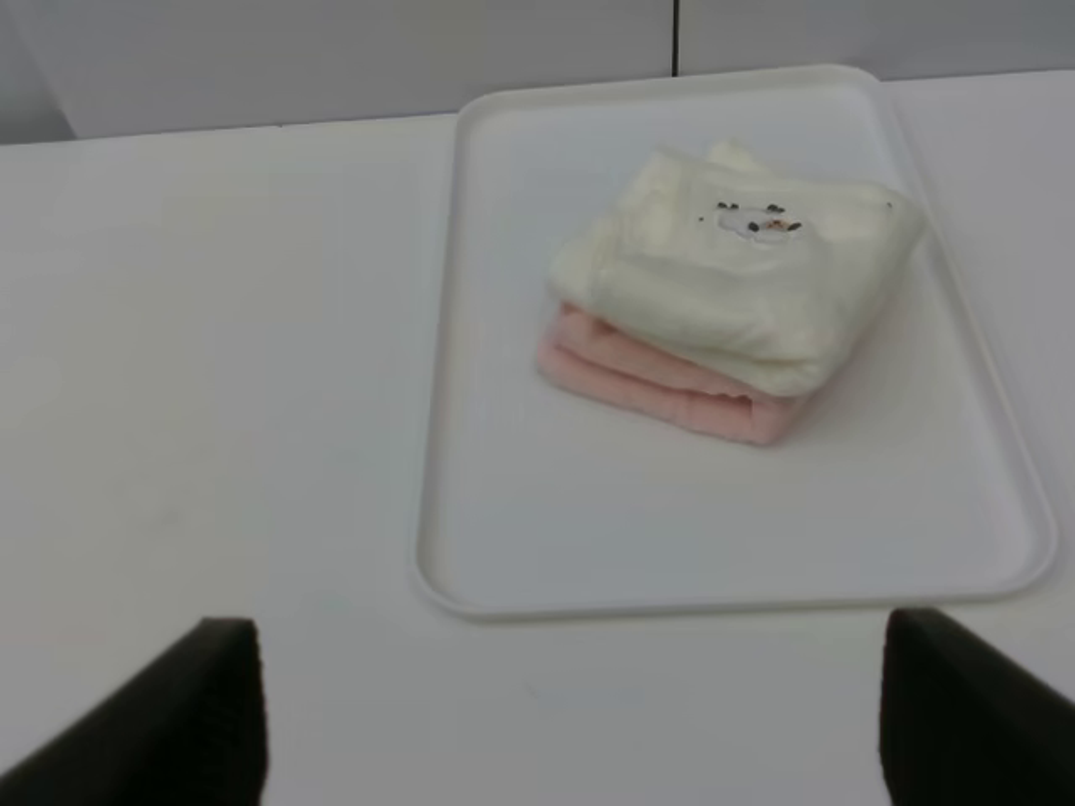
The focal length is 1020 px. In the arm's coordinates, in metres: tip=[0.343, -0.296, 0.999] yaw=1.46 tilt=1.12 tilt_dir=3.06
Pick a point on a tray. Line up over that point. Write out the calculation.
Tray: pixel (489, 553)
Spot straight below the gripper: below the image
Gap right in the image ≈ -0.030 m
Gap up in the image ≈ 0.185 m
Image right, in the arm's axes = (cos(yaw), sin(yaw)) = (cos(1.46), sin(1.46)) = (0.111, 0.994)
Image up, in the arm's axes = (-sin(yaw), cos(yaw)) = (-0.994, 0.111)
Move = gap right × image right + gap up × image up = -0.030 × (0.111, 0.994) + 0.185 × (-0.994, 0.111) = (-0.187, -0.009) m
New position = tip + move = (0.343, -0.296) + (-0.187, -0.009) = (0.156, -0.305) m
Length of the move = √((-0.187)² + (-0.009)²) = 0.187 m
Lined up before the move (within 0.02 m)? 0.187 ≥ 0.02, so no
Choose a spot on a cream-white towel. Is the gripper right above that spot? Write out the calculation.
Cream-white towel: pixel (739, 259)
Spot straight below the gripper: below the image
Gap right in the image ≈ 0.083 m
Gap up in the image ≈ 0.284 m
Image right, in the arm's axes = (cos(yaw), sin(yaw)) = (cos(1.46), sin(1.46)) = (0.111, 0.994)
Image up, in the arm's axes = (-sin(yaw), cos(yaw)) = (-0.994, 0.111)
Move = gap right × image right + gap up × image up = 0.083 × (0.111, 0.994) + 0.284 × (-0.994, 0.111) = (-0.273, 0.114) m
New position = tip + move = (0.343, -0.296) + (-0.273, 0.114) = (0.070, -0.182) m
Length of the move = √((-0.273)² + 0.114²) = 0.296 m
Lined up (within 0.02 m)? 0.296 ≥ 0.02, so no
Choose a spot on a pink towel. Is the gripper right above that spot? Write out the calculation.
Pink towel: pixel (647, 378)
Spot straight below the gripper: below the image
Gap right in the image ≈ 0.042 m
Gap up in the image ≈ 0.254 m
Image right, in the arm's axes = (cos(yaw), sin(yaw)) = (cos(1.46), sin(1.46)) = (0.111, 0.994)
Image up, in the arm's axes = (-sin(yaw), cos(yaw)) = (-0.994, 0.111)
Move = gap right × image right + gap up × image up = 0.042 × (0.111, 0.994) + 0.254 × (-0.994, 0.111) = (-0.248, 0.070) m
New position = tip + move = (0.343, -0.296) + (-0.248, 0.070) = (0.095, -0.226) m
Length of the move = √((-0.248)² + 0.070²) = 0.258 m
Lined up (within 0.02 m)? 0.258 ≥ 0.02, so no
